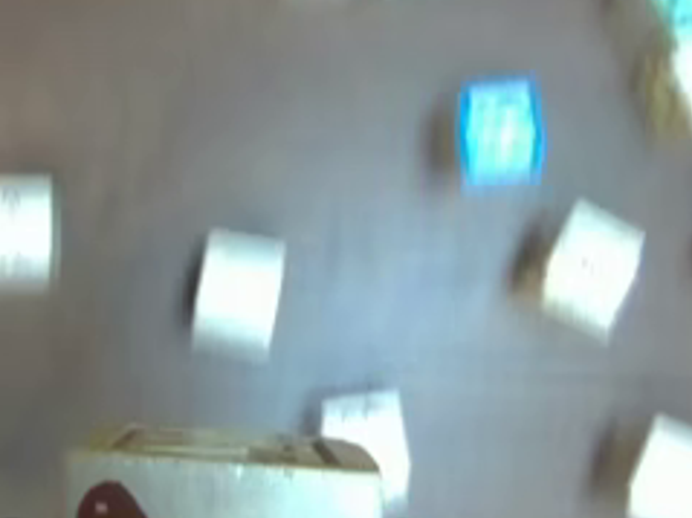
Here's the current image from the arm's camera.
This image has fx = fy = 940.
Input: Pixel x=621, y=175 — depth? Roughly is fine.
Output: approximately 16 inches
Input: Depth estimate for pixel x=487, y=409, please. Roughly is fine.
Output: approximately 15 inches
Input: Depth to pixel x=247, y=169, please. Roughly is fine.
Output: approximately 15 inches
